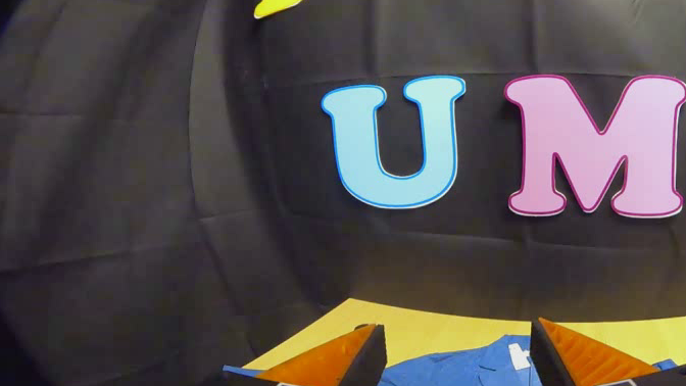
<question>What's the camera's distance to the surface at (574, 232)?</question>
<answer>Estimated at 50.5 cm.</answer>
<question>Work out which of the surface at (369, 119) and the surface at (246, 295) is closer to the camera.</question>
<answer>Going with the surface at (369, 119).</answer>
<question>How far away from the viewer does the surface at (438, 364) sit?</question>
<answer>Maybe 55.4 cm.</answer>
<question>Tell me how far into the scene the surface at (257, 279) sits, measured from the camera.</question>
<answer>The surface at (257, 279) sits about 93.1 cm away.</answer>
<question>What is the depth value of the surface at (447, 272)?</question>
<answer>Around 67.3 cm.</answer>
